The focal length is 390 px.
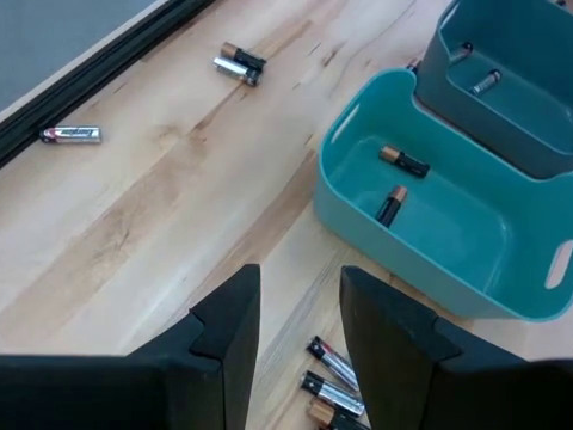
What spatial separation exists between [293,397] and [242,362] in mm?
237

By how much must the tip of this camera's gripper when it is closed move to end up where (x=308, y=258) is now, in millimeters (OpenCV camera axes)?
(14, 17, 223)

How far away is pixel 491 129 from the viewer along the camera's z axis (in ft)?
1.275

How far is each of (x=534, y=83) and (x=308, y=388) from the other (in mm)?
423

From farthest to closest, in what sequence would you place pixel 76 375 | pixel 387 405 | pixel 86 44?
pixel 86 44, pixel 387 405, pixel 76 375

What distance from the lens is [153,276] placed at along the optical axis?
303 mm

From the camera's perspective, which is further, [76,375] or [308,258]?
[308,258]

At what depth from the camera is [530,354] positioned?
334mm

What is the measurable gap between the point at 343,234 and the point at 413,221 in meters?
0.076

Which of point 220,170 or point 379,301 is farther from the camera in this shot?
point 220,170

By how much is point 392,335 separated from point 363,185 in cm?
30.3

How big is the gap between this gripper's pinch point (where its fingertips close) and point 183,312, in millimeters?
212

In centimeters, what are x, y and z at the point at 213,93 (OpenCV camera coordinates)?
(-7.4, -12.1, 38.4)

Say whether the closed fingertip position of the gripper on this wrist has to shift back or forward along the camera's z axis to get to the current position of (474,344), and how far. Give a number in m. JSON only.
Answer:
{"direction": "back", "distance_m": 0.045}

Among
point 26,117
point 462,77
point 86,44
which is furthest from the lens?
point 86,44

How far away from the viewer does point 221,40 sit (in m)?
0.414

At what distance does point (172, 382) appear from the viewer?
37 mm

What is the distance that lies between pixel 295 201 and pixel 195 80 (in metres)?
0.162

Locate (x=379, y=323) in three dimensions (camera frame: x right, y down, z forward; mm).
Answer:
(18, 22, 78)

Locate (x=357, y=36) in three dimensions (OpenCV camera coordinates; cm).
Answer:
(8.2, -20.7, 45.3)

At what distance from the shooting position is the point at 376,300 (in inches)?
3.25

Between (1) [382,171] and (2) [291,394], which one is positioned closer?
(2) [291,394]

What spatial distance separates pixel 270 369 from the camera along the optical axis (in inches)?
11.46

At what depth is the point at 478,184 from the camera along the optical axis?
0.370 meters

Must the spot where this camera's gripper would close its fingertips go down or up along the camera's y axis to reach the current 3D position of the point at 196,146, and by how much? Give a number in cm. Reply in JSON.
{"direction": "up", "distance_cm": 8.4}

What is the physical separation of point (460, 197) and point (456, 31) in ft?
0.668

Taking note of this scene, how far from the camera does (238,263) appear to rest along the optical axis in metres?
0.320
